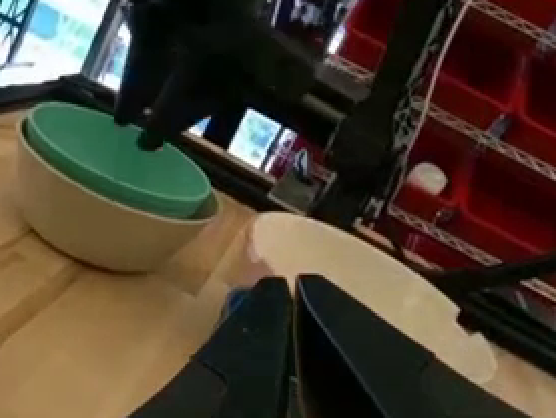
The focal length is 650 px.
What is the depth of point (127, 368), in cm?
39.5
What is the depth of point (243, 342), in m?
0.077
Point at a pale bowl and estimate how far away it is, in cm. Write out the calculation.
Pixel: (95, 224)
Edges: (17, 178), (187, 243)
Span in pixels = √((187 - 17)² + (243 - 178)²) = 182 px
True span ≈ 13.4 cm
Distance from the camera = focal length × true span / span in pixels = 650 × 13.4 / 182 = 47.9 cm
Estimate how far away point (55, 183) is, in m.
0.450
